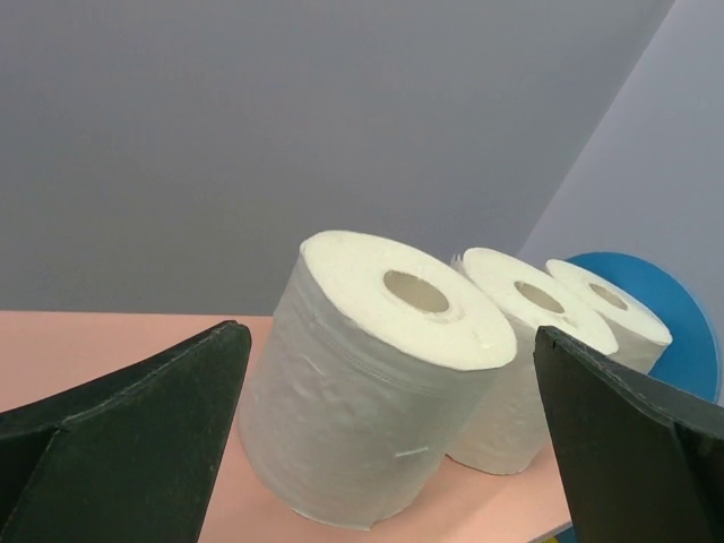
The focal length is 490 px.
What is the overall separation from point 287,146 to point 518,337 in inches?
14.11

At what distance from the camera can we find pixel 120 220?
47.1cm

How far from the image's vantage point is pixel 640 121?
75.4cm

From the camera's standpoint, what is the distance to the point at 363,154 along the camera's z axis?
0.587 meters

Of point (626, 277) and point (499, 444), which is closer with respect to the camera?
point (499, 444)

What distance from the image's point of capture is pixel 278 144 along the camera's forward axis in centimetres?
51.9

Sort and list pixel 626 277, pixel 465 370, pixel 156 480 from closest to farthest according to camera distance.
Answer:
pixel 156 480, pixel 465 370, pixel 626 277

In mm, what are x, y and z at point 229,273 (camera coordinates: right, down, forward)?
(-151, 2, 576)

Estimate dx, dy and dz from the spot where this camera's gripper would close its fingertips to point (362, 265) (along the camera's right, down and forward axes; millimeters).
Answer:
(-8, -22, 82)

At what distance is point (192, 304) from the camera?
0.574m

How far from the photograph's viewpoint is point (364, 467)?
208 mm

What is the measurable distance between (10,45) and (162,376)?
372 mm

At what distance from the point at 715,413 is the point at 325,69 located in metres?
0.491

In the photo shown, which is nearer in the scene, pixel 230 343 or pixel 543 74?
pixel 230 343

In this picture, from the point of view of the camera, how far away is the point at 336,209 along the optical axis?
0.611 meters

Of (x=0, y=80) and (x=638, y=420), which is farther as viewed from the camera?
(x=0, y=80)

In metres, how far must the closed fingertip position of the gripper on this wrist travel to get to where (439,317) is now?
0.073

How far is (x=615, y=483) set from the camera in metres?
0.087

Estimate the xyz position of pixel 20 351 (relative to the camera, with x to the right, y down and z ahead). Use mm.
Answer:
(-160, 38, 242)

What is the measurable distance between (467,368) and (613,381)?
0.100 metres

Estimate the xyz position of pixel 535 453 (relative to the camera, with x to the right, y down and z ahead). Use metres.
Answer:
(0.111, 0.116, 0.302)

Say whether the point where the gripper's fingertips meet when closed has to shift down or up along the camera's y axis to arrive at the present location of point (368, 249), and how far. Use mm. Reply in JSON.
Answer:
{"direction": "up", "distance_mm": 30}

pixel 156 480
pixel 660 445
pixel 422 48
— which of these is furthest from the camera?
pixel 422 48

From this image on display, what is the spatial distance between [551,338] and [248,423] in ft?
0.527

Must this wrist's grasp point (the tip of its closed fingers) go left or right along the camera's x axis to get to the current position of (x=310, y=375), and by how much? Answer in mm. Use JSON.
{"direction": "left", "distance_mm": 29}

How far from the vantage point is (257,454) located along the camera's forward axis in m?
0.232

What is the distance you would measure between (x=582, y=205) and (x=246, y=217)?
58.4 centimetres
